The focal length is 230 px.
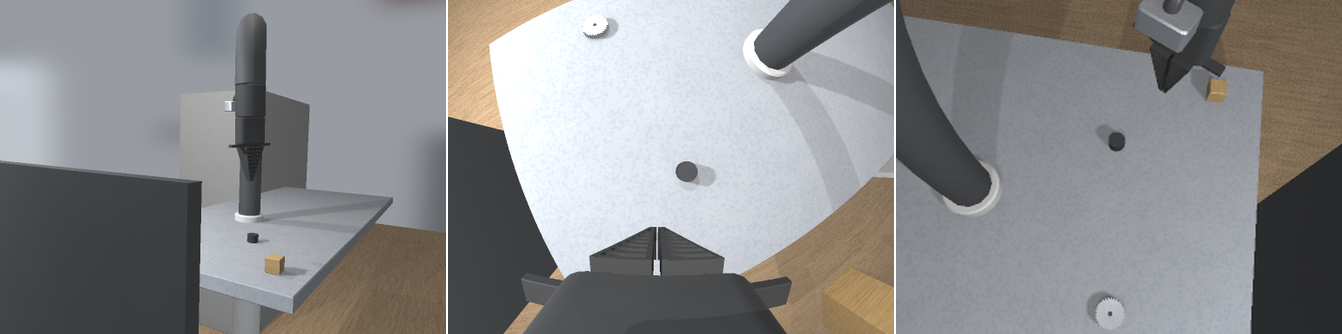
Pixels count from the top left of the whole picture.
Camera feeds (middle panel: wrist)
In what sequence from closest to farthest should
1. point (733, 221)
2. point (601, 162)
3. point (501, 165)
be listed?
point (601, 162), point (733, 221), point (501, 165)

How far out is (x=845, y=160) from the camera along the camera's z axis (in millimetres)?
353

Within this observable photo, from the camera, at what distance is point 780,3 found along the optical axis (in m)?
0.33

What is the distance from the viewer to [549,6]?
1.06 meters

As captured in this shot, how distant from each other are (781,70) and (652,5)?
237 millimetres

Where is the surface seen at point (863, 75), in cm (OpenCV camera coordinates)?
(46.1, -20.5, 36.3)

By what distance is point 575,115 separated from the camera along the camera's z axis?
11.63 inches

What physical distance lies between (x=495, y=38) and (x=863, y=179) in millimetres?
1941

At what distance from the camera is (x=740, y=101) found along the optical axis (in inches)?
12.74

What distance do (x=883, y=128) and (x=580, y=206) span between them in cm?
67.1

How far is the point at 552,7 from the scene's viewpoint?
1061 millimetres

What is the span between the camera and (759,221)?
33.1cm

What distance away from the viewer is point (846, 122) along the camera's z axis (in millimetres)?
353

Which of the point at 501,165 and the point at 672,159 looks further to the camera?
the point at 501,165

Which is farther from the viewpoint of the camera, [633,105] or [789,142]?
[789,142]

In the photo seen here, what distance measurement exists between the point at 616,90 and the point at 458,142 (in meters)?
0.51

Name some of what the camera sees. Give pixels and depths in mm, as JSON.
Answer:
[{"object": "gear", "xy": [595, 27], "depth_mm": 284}, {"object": "cap", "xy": [686, 171], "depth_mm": 297}]

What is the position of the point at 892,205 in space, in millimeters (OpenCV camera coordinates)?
(2154, 408, 1430)
